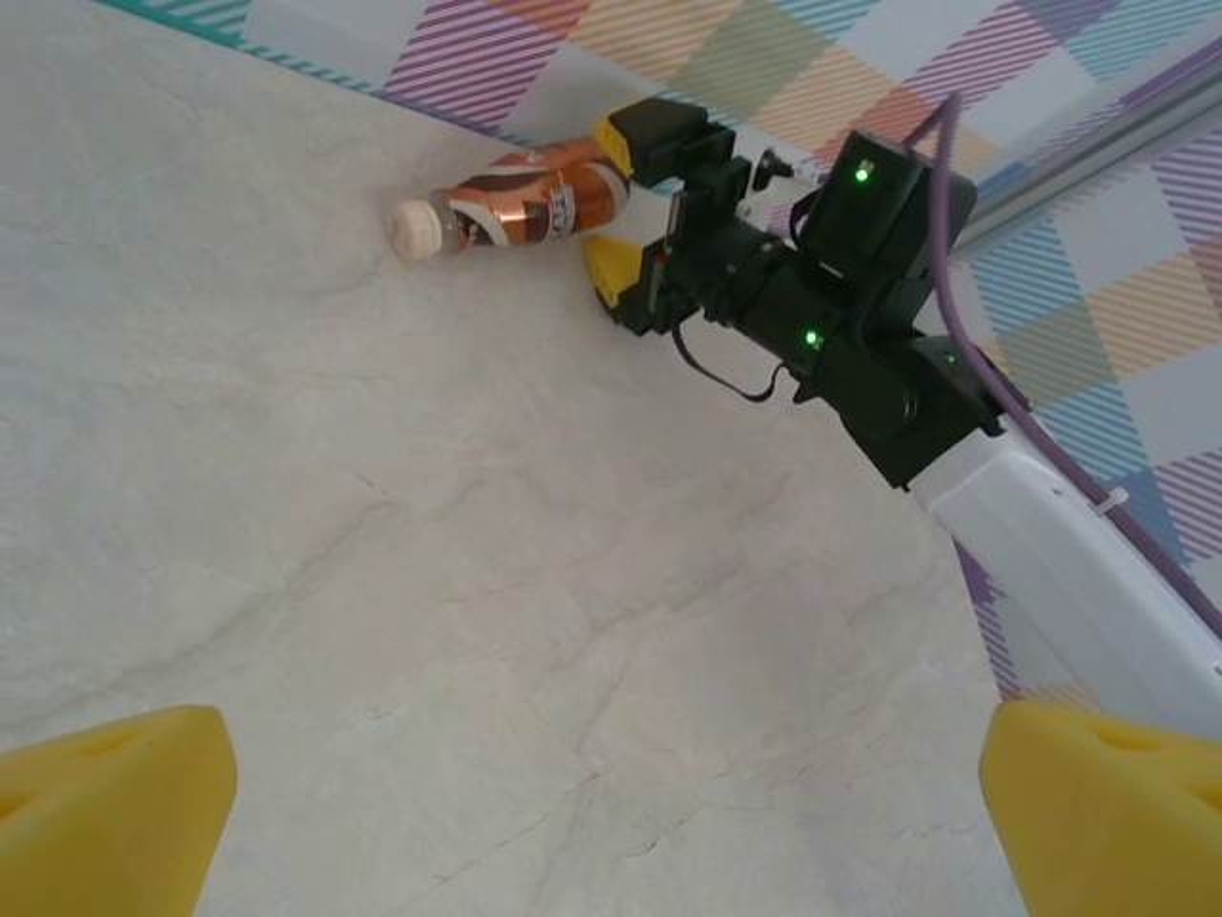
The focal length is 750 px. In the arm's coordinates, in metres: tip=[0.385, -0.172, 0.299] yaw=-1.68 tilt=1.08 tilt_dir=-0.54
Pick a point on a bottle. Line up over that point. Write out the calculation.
Bottle: pixel (558, 190)
Going straight down, the gripper lands at: (164, 813)
Offset right in the picture ≈ 0.125 m
Offset up in the picture ≈ 0.349 m
Picture right, in the arm's axes = (cos(yaw), sin(yaw)) = (cos(-1.68), sin(-1.68)) = (-0.109, -0.994)
Picture up, in the arm's axes = (-sin(yaw), cos(yaw)) = (0.994, -0.109)
Move = offset right × picture right + offset up × picture up = 0.125 × (-0.109, -0.994) + 0.349 × (0.994, -0.109) = (0.333, -0.162) m
Target = tip + move = (0.385, -0.172) + (0.333, -0.162) = (0.718, -0.334) m
Distance to move = √(0.333² + (-0.162)²) = 0.370 m
Lined up to begin with (within 0.02 m)? 0.370 ≥ 0.02, so no
